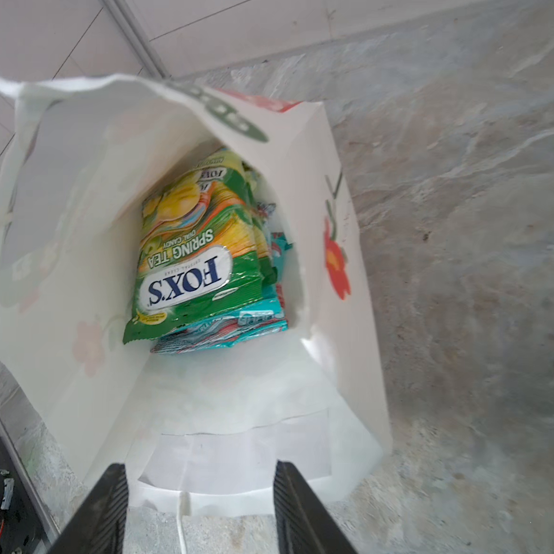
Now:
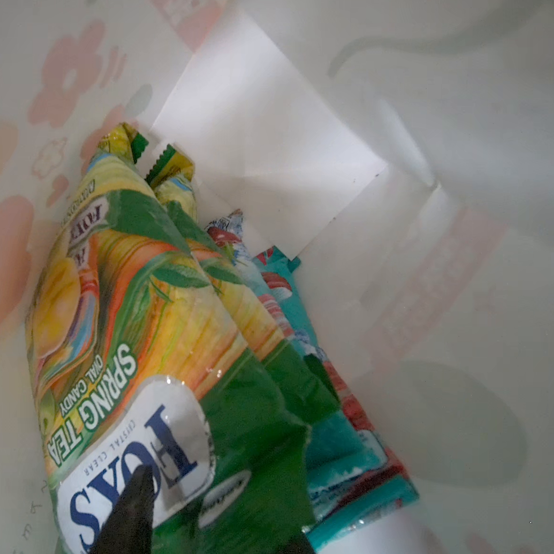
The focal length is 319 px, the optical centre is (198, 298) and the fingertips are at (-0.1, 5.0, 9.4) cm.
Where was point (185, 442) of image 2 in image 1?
[219, 271]
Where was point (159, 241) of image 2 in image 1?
[241, 199]
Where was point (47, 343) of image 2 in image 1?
[167, 215]
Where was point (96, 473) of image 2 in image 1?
[170, 276]
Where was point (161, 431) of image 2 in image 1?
[211, 265]
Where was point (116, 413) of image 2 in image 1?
[192, 255]
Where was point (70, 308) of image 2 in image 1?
[189, 206]
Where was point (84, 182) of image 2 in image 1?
[216, 154]
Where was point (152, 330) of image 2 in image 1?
[225, 229]
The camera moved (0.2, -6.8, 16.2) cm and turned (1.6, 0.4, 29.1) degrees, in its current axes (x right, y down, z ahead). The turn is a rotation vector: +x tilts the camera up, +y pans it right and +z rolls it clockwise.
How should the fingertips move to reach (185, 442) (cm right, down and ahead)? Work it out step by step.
Match in image 1: (219, 271)
Lens distortion: small
With the camera's turn undone = (219, 271) rotated by (-1.6, -0.4, -29.1) degrees = (203, 273)
Shift in y = 273 − 442 = -169 px
Pixels from centre = 273 − 298 = -25 px
Depth = (focal length × move down − pixels from centre × move ahead) ÷ shift = (319 × (-6.8) − (-25) × 16.2) ÷ (-169) = (-2169.2 − (-405)) ÷ (-169) = -1764.2 ÷ (-169) = 10.4 cm
Right of the camera ≈ -0.4 cm
Down from the camera ≈ 4.4 cm
Offset = (right, down, depth) − fingertips = (-0.4, 4.4, 10.4) − (-0.1, 5.0, 9.4) = (-0.3, -0.6, 1.0) cm
Is that point where the fingertips would close? maybe
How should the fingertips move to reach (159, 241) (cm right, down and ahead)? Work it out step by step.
Match in image 1: (241, 199)
Lens distortion: small, but non-square pixels can throw off triangulation
Depth ≈ 12.5 cm
Right of the camera = (x − centre x) × depth ÷ focal length = (159 − 198) × 12.5 ÷ 319 = -1.5 cm
Down from the camera = (y − centre y) × depth ÷ focal length = (241 − 298) × 12.5 ÷ 319 = -2.2 cm
Offset = (right, down, depth) − fingertips = (-1.5, -2.2, 12.5) − (-0.1, 5.0, 9.4) = (-1.4, -7.2, 3.1) cm
Is that point where the fingertips would close? no
